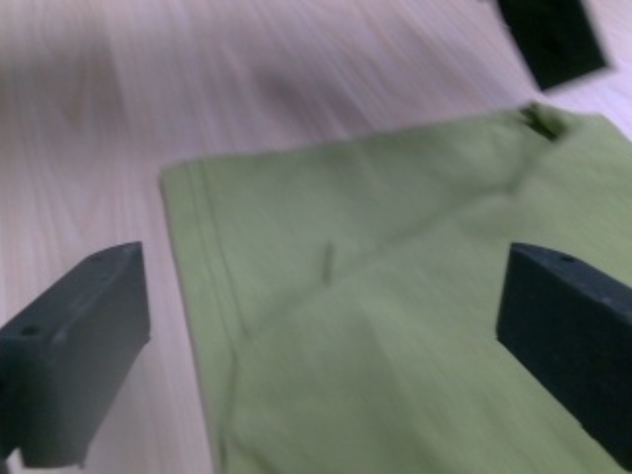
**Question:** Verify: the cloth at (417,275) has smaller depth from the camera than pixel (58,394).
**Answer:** No

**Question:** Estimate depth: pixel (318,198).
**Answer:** 0.199 metres.

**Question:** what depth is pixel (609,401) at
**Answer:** Its depth is about 0.073 metres.

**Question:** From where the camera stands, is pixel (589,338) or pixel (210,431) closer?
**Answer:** Pixel (589,338).

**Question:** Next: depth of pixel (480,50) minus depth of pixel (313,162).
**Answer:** Pixel (480,50) sits 0.072 metres further back.

